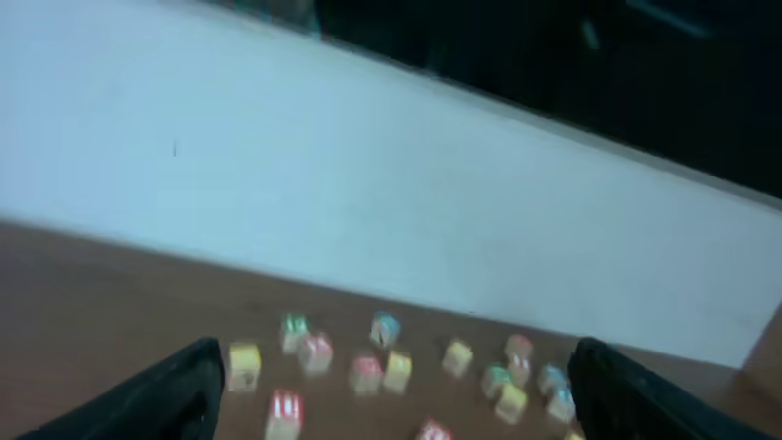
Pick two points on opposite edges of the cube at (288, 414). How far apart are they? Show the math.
Physical size ~ 3.1 cm
Endpoints: (269, 414), (302, 414)
Size in pixels = 302 - 269 = 33 px
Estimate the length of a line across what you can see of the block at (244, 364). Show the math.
Physical size ~ 5.0 cm
Endpoints: (243, 391), (245, 344)
Size in pixels = sqrt((245 - 243)**2 + (391 - 344)**2) = 47 px
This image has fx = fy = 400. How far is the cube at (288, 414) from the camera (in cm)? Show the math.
Depth = focal length * physical size / size in pixels = 400 * 3.1 / 33 = 37.6 cm
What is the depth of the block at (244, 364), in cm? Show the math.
Depth = focal length * physical size / size in pixels = 400 * 5.0 / 47 = 42.6 cm
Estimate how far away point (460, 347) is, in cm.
58.1
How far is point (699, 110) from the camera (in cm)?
73.9
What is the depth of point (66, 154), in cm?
56.4
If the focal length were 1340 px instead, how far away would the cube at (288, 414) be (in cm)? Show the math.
Depth = focal length * physical size / size in pixels = 1340 * 3.1 / 33 = 125.9 cm
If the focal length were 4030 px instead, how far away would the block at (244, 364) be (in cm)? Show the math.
Depth = focal length * physical size / size in pixels = 4030 * 5.0 / 47 = 428.7 cm
